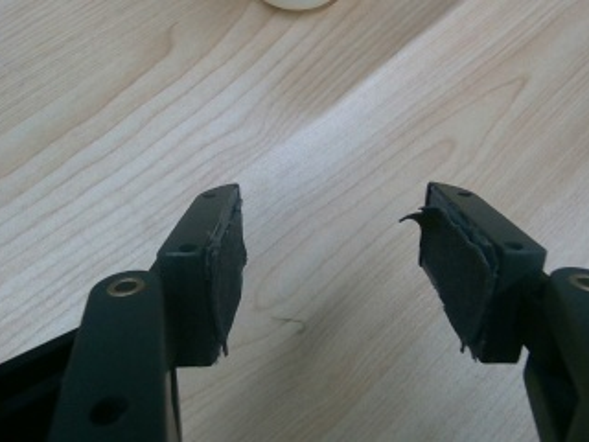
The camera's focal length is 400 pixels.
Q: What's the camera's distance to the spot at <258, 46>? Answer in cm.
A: The spot at <258, 46> sits about 18.6 cm away.
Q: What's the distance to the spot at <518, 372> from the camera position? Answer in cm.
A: Its depth is about 13.4 cm.
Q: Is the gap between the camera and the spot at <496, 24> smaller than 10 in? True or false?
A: true
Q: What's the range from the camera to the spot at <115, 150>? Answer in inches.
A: Roughly 6.7 in from the viewpoint.
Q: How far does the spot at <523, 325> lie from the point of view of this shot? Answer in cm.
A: Around 7.6 cm.
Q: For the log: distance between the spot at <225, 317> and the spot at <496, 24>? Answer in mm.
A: 188 mm or so.
